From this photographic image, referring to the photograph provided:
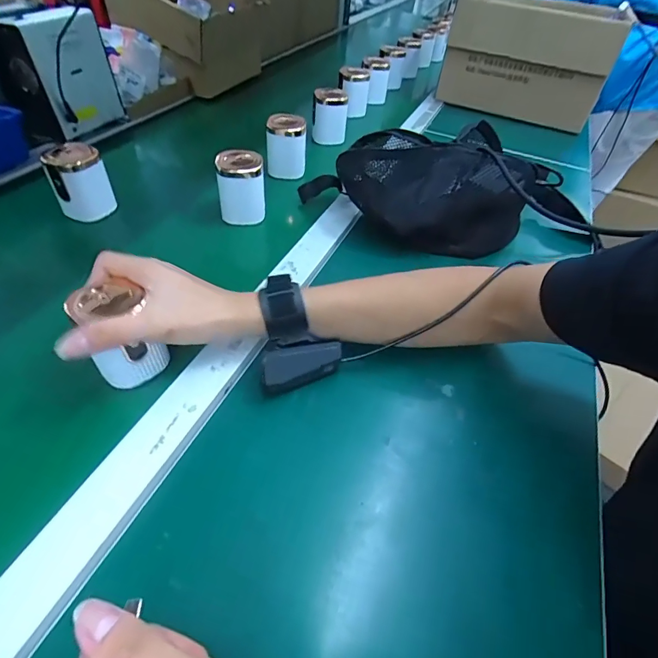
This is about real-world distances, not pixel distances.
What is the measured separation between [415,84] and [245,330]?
0.968m

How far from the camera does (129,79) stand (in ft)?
2.310

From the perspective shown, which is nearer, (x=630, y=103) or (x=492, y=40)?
(x=492, y=40)

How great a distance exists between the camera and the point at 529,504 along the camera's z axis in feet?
1.040

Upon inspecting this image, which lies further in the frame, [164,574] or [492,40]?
[492,40]

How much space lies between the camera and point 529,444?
339 millimetres

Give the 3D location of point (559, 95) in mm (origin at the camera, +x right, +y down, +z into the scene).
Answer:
(457, -463, 805)

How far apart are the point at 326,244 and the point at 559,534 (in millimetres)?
364

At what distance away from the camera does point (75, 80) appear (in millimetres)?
581

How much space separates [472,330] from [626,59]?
1.057 metres

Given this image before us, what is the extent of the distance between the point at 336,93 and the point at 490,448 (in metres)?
0.595

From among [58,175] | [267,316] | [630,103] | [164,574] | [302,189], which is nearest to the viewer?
[164,574]

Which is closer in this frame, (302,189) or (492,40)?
(302,189)

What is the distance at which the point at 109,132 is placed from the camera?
2.157ft

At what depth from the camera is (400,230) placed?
1.538 feet

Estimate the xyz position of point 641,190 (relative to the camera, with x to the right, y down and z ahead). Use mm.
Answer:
(1163, -516, 1511)

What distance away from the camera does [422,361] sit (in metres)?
0.371

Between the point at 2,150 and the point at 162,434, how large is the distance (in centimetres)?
47.6

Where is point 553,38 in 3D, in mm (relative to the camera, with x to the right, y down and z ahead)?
(406, -525, 735)

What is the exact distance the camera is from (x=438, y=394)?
0.361 meters

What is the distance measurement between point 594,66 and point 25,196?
96.8 cm

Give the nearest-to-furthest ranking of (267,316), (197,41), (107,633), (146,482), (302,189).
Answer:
(107,633)
(146,482)
(267,316)
(302,189)
(197,41)

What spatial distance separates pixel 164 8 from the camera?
0.692 metres
